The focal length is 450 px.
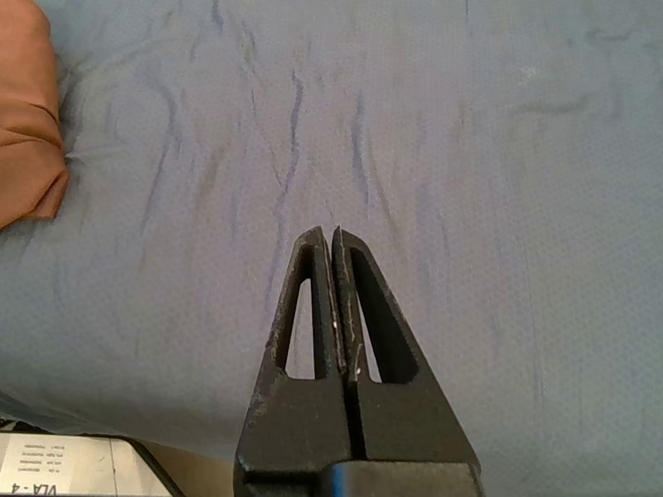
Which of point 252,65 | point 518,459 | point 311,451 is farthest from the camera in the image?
point 252,65

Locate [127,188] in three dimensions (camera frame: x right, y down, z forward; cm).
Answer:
(-18.0, -5.3, 37.8)

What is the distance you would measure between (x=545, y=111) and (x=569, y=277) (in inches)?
6.54

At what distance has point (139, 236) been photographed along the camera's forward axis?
0.360 meters

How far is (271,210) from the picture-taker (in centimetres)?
37.6

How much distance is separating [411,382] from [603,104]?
453mm

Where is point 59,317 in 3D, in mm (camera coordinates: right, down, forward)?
(-216, 55, 334)

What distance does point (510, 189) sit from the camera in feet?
1.294

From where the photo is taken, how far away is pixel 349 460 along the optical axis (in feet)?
0.226

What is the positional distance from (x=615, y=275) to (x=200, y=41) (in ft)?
1.443

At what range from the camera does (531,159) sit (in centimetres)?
40.8

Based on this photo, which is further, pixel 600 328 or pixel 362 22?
pixel 362 22

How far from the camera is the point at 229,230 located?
1.202 ft

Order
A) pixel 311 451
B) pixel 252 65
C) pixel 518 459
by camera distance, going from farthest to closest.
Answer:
pixel 252 65 → pixel 518 459 → pixel 311 451

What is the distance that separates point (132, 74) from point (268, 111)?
0.151m

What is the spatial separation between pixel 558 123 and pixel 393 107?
149 millimetres

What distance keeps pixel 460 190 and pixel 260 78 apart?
22.3 cm

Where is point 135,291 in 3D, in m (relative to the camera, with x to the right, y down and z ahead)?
(-0.157, 0.035, 0.344)

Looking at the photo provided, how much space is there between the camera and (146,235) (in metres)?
0.361

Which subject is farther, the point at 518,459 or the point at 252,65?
the point at 252,65

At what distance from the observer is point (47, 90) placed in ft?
1.306

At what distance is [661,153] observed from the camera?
0.410m

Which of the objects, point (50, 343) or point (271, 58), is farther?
point (271, 58)
